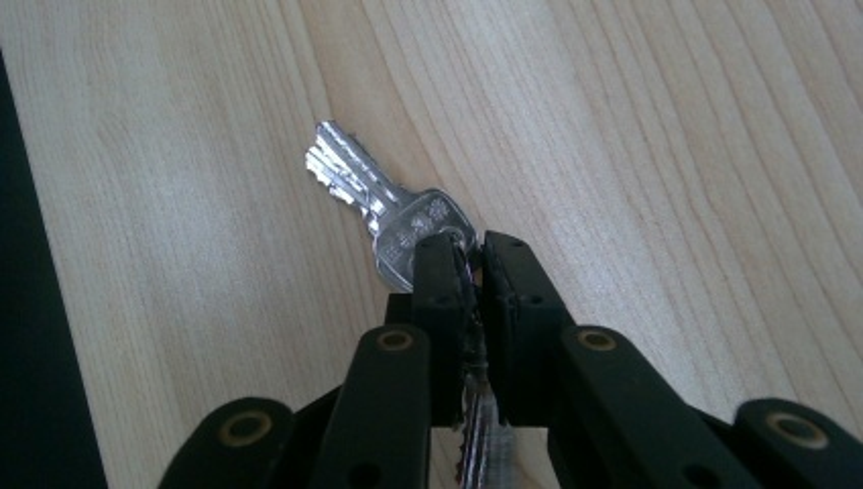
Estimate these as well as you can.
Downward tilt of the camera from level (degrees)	83 degrees
